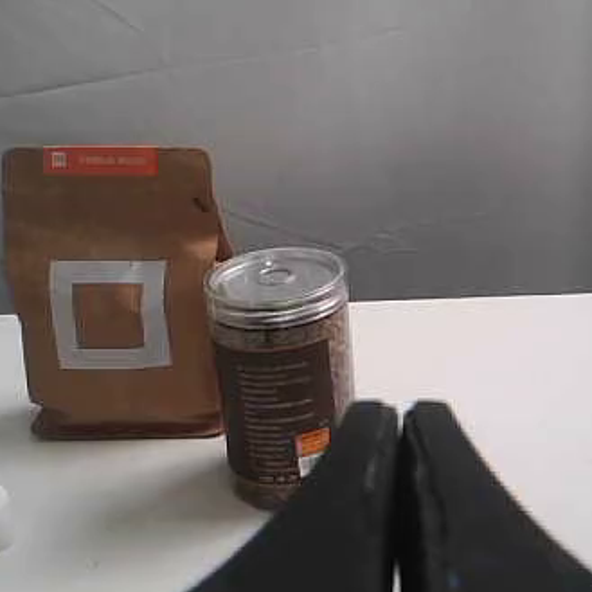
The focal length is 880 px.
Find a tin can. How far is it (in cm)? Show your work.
Location: (281, 371)
Edges: (220, 385), (352, 368)
Size in the image = √((352 − 220)² + (385 − 368)²) = 133 px
Physical size ≈ 7.1 cm
Depth = focal length × physical size ÷ size in the image = 880 × 7.1 ÷ 133 = 47.0 cm
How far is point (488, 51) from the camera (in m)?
0.884
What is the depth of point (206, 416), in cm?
55.2
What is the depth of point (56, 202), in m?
0.526
